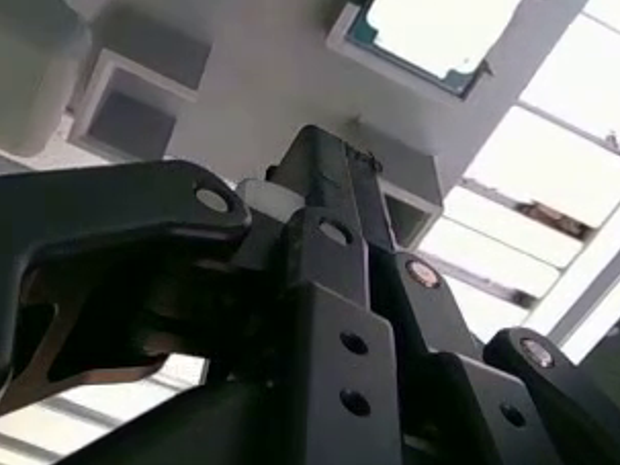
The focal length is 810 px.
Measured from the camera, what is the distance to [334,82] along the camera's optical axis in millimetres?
299

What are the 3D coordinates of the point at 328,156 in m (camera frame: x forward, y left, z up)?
(0.159, -0.003, 0.015)

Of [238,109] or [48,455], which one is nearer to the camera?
[238,109]

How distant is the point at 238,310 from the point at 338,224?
0.03 meters

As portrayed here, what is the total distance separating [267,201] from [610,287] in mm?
260

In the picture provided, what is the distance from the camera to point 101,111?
284 mm

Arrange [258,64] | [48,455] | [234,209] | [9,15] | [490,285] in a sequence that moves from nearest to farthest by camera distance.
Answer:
[234,209] < [9,15] < [258,64] < [490,285] < [48,455]

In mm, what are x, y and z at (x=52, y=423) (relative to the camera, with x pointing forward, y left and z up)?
(405, 131, -96)

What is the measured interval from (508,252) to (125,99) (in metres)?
0.17

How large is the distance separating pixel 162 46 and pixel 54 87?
0.414ft

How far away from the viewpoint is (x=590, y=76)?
0.992 ft

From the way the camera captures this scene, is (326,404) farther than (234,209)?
No

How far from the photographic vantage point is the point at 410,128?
30.9 centimetres

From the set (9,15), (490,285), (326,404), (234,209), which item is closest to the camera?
(326,404)

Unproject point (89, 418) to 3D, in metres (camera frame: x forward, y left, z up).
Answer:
(0.404, 0.111, -0.094)

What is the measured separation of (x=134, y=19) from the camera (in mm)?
284

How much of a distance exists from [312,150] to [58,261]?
0.08 metres

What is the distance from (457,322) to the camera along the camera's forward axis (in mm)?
120

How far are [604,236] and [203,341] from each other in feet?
0.87

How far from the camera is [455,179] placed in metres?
0.32

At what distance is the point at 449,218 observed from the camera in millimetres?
338

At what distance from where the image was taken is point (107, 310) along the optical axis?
107mm

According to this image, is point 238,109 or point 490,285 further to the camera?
point 490,285
